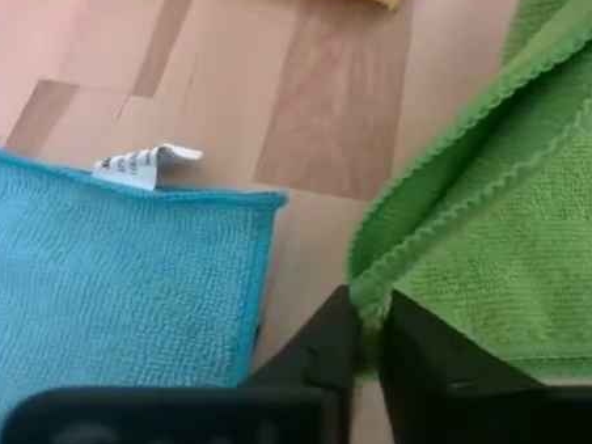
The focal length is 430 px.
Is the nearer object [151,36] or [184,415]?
[184,415]

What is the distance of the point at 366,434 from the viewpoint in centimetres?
11.4

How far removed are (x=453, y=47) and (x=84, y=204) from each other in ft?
0.485

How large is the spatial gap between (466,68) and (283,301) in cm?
11.6

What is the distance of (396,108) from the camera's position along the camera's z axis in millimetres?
157

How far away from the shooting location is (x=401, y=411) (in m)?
0.085

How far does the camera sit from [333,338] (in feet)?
0.242

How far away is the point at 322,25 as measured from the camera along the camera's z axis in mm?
172

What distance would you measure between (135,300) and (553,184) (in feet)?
0.448

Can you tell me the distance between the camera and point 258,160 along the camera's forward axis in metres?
0.148

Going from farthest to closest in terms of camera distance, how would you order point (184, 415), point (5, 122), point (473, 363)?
point (5, 122) > point (473, 363) > point (184, 415)

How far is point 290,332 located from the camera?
0.125 metres

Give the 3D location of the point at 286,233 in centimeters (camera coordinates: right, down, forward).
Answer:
(-0.3, 0.4, 13.7)

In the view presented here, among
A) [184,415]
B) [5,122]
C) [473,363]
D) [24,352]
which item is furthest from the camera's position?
[5,122]

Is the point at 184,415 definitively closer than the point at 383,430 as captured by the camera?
Yes

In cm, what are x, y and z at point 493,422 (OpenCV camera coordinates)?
(2.3, 2.4, 4.8)

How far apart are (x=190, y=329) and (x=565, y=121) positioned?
0.105m

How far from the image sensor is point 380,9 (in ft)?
0.579

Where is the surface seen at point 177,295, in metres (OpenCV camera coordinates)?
(-0.032, 0.020, 0.119)

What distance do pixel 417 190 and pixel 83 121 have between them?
0.118 m

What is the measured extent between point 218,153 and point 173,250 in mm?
42

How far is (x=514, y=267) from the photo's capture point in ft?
0.417

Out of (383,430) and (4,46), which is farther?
(4,46)
